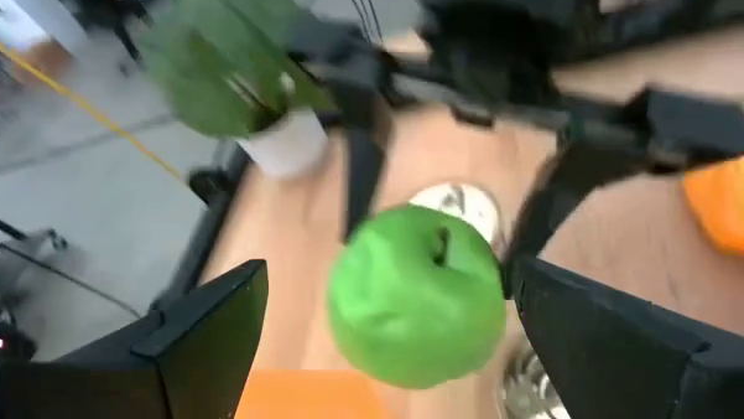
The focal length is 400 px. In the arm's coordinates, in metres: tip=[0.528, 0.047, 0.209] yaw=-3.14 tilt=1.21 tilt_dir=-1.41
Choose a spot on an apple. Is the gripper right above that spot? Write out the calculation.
Apple: at (416, 296)
Where the gripper would land: (433, 346)
Gap right in the picture ≈ -0.001 m
Gap up in the picture ≈ 0.013 m
Picture right, in the arm's axes = (cos(yaw), sin(yaw)) = (cos(-3.14), sin(-3.14)) = (-1.000, -0.002)
Picture up, in the arm's axes = (-sin(yaw), cos(yaw)) = (0.002, -1.000)
Move = gap right × picture right + gap up × picture up = -0.001 × (-1.000, -0.002) + 0.013 × (0.002, -1.000) = (0.001, -0.013) m
Goal = tip + move = (0.528, 0.047) + (0.001, -0.013) = (0.529, 0.034) m
Distance to move = √(0.001² + (-0.013)²) = 0.013 m
Lined up (within 0.02 m)? 0.013 < 0.02, so yes
